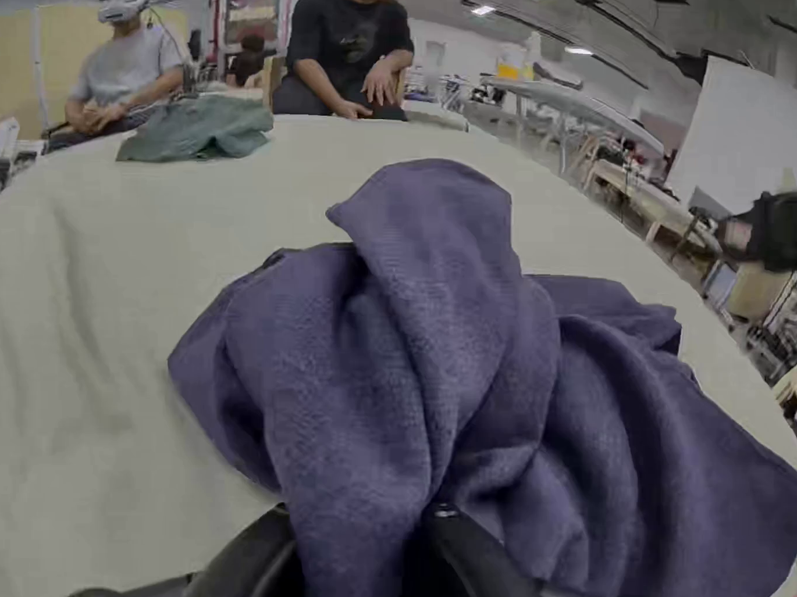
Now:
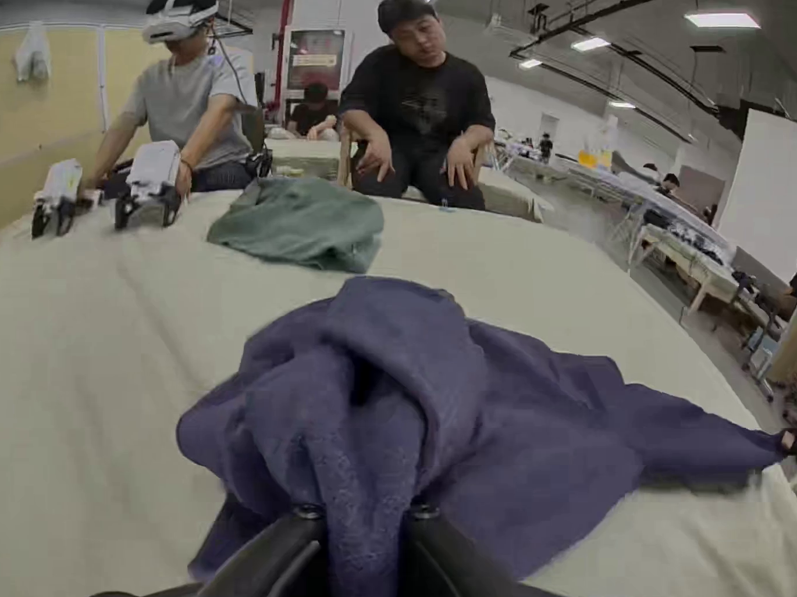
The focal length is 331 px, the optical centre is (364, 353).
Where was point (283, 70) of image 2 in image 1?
[220, 26]
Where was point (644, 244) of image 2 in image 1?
[597, 179]
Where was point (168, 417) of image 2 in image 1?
[46, 262]
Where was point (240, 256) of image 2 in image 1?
[140, 163]
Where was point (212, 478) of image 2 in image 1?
[60, 288]
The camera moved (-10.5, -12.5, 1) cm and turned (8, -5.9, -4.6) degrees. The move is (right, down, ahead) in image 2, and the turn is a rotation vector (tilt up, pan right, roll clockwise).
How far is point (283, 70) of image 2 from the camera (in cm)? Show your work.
Match in image 1: (220, 26)
Lens distortion: too large to triangulate
Depth: about 250.7 cm
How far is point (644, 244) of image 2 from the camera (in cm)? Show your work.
Match in image 1: (597, 179)
Lens distortion: too large to triangulate
Depth: about 291.2 cm
